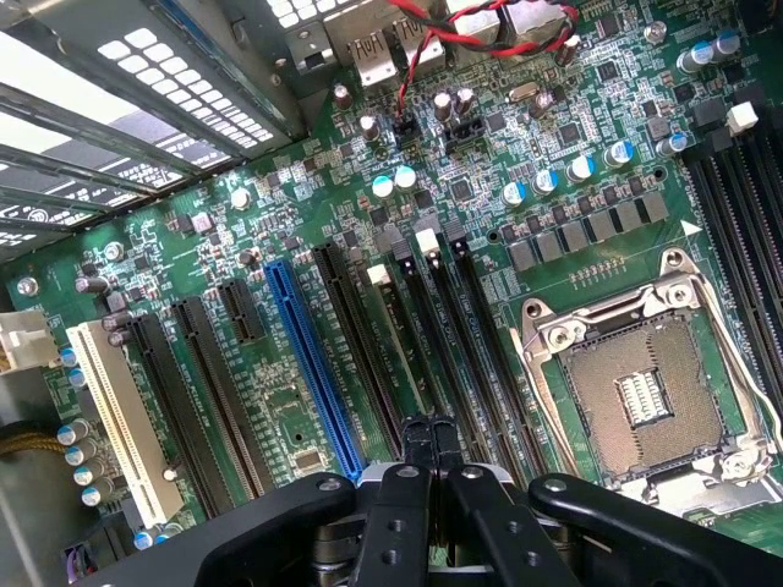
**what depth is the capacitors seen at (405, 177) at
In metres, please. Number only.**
0.179

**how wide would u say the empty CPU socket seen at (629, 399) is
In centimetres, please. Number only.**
4.8

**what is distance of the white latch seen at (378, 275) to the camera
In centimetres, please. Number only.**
17.0

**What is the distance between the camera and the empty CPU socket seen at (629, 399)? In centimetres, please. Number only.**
18.6

